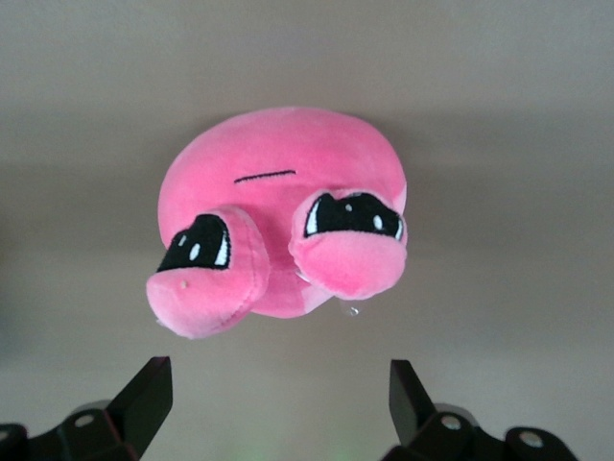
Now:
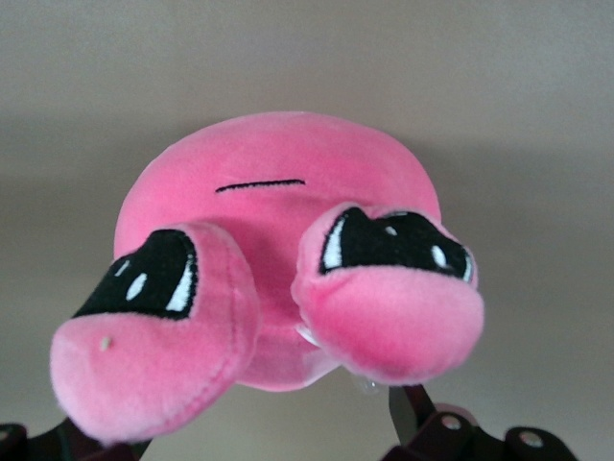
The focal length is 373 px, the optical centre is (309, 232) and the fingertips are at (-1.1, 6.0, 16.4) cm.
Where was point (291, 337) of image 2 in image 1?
[292, 278]
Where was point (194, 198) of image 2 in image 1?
[219, 188]
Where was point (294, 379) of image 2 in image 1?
[297, 307]
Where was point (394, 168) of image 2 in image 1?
[363, 152]
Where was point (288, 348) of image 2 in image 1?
[291, 285]
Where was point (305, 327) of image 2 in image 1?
[300, 270]
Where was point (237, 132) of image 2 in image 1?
[244, 133]
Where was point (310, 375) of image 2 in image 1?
[308, 304]
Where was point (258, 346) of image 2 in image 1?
[269, 283]
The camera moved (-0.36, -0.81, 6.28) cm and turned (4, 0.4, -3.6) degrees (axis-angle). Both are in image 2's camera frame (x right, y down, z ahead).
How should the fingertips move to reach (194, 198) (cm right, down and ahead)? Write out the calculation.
Match in image 1: (219, 188)
Lens distortion: small
With the camera's turn undone = (219, 188) rotated by (-4, -0.4, 3.6) degrees = (219, 209)
Parallax in x = 219 − 194 = 25 px
Pixels from centre = 219 − 309 = -90 px
Depth = (focal length × move right − pixels from centre × move ahead) ÷ parallax = (373 × (-0.36) − (-90) × 6.28) ÷ 25 = (-134.28 − (-565.2)) ÷ 25 = 430.92 ÷ 25 = 17.2 cm
Right of the camera = (x − centre x) × depth ÷ focal length = (194 − 309) × 17.2 ÷ 373 = -5.3 cm
Down from the camera = (y − centre y) × depth ÷ focal length = (198 − 232) × 17.2 ÷ 373 = -1.6 cm
From the fingertips = (right, down, depth) − fingertips = (-5.3, -1.6, 17.2) − (-1.1, 6.0, 16.4) = (-4.2, -7.6, 0.8) cm
Is that point where the fingertips would close? no
